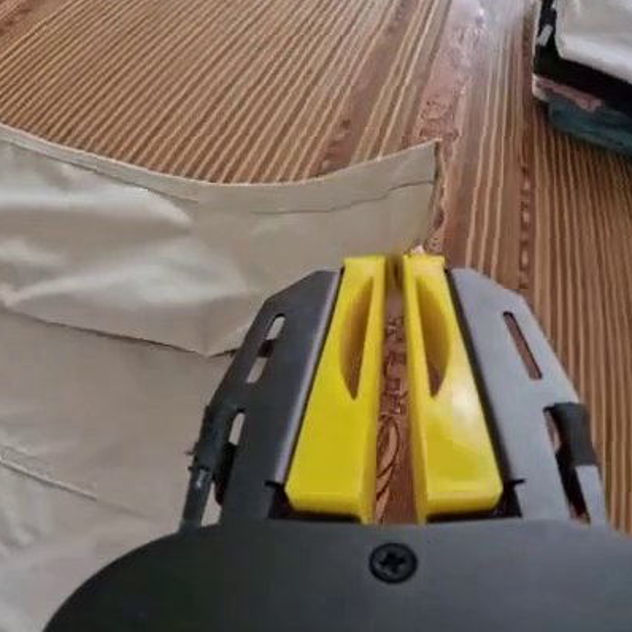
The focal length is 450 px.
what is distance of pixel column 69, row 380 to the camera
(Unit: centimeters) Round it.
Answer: Roughly 35 centimeters
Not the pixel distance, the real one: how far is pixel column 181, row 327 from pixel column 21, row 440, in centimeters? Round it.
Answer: Roughly 17 centimeters
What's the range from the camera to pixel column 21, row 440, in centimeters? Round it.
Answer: Roughly 32 centimeters
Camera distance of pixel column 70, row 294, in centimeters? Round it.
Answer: Roughly 38 centimeters
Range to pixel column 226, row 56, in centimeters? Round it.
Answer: Roughly 51 centimeters
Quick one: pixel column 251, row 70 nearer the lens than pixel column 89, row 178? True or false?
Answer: False
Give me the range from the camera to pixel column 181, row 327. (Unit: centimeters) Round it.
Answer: Roughly 38 centimeters
